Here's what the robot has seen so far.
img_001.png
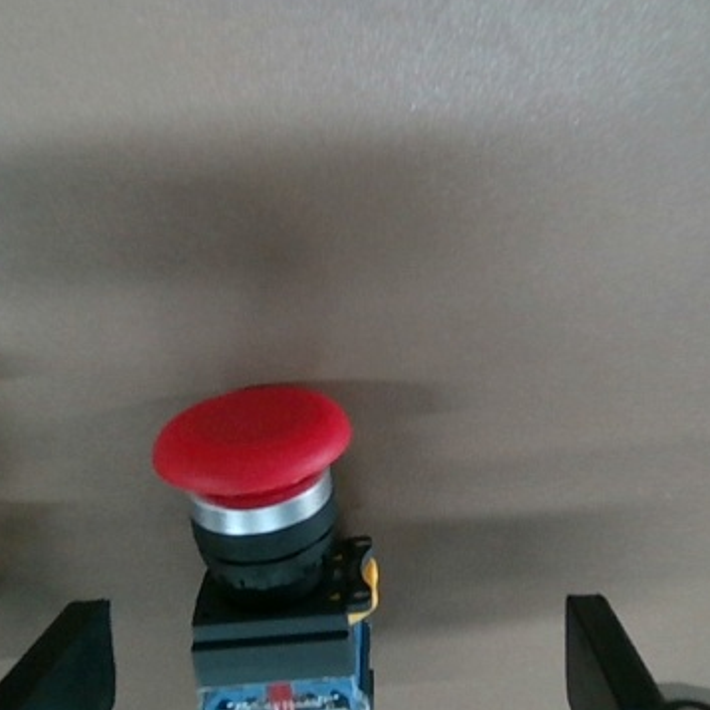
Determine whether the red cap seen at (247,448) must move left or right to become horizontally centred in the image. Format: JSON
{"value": "right"}
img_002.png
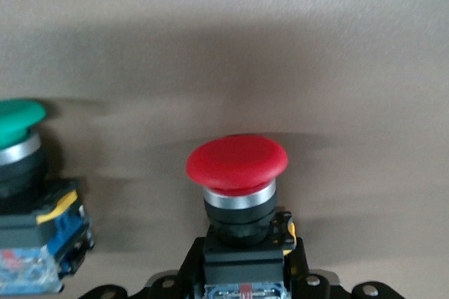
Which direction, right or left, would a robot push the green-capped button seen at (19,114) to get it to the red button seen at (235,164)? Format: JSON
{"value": "right"}
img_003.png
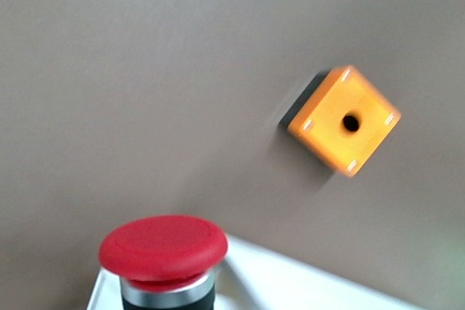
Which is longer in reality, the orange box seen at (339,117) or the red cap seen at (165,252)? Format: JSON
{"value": "orange box"}
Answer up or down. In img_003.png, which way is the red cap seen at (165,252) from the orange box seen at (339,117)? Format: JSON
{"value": "down"}
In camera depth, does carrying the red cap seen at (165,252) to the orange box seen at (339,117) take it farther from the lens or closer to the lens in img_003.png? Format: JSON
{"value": "farther"}
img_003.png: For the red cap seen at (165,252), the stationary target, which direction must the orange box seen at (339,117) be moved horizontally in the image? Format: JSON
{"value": "left"}
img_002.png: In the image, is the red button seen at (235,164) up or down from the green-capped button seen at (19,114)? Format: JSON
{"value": "down"}
